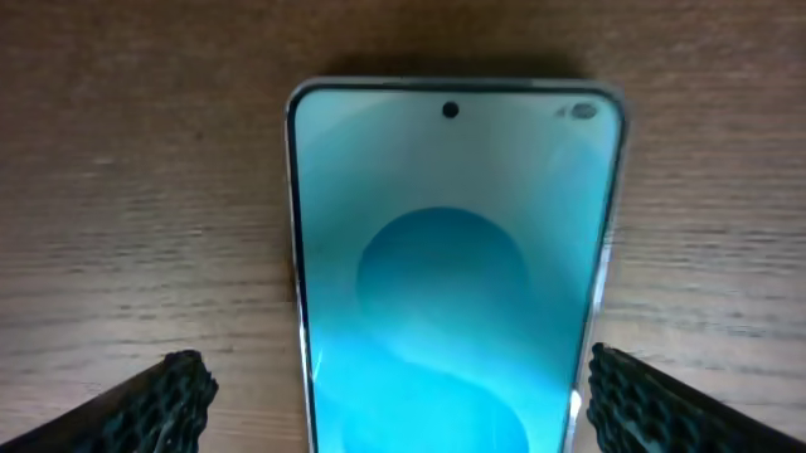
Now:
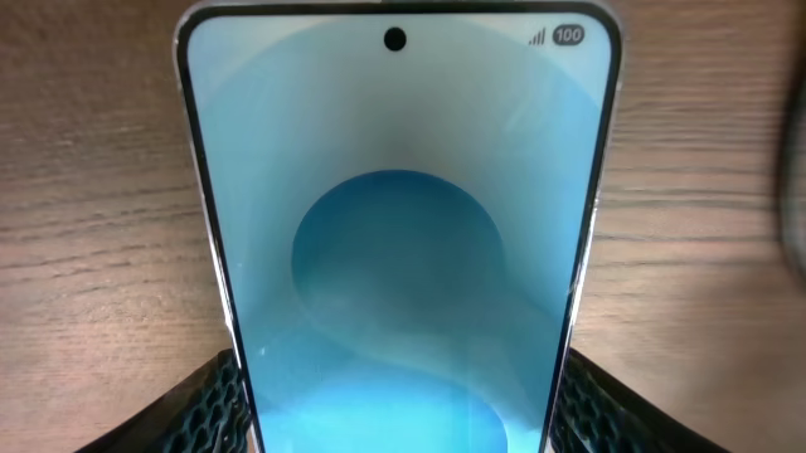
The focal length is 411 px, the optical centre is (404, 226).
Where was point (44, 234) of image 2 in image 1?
[158, 315]
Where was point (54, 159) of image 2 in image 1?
[182, 246]
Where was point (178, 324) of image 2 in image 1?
[268, 415]
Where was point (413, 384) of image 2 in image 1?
out of view
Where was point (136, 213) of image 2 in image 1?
[247, 302]
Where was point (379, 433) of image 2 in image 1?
out of view
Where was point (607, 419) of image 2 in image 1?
on the gripper
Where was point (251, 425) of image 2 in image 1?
moved
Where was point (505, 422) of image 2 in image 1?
moved
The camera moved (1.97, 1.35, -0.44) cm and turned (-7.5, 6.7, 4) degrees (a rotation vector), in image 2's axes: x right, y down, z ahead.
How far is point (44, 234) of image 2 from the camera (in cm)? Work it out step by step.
Match in image 1: (158, 315)
Lens distortion: small
With the camera's turn undone = (158, 315) rotated by (7.5, -6.7, -4) degrees = (100, 284)
Disparity in x = 100 - 44 = 56 px
Pixels from centre = 100 - 404 = -304 px
Depth = (focal length * move right - pixels from centre * move ahead) / disparity = (411 * 1.97 - (-304) * (-0.44)) / 56 = (809.67 - 133.76) / 56 = 675.91 / 56 = 12.1 cm
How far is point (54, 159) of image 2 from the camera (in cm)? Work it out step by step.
Match in image 1: (182, 246)
Lens distortion: small
With the camera's turn undone = (182, 246) rotated by (7.5, -6.7, -4) degrees = (116, 210)
Disparity in x = 116 - 54 = 62 px
Pixels from centre = 116 - 404 = -288 px
Depth = (focal length * move right - pixels from centre * move ahead) / disparity = (411 * 1.97 - (-288) * (-0.44)) / 62 = (809.67 - 126.72) / 62 = 682.95 / 62 = 11.0 cm
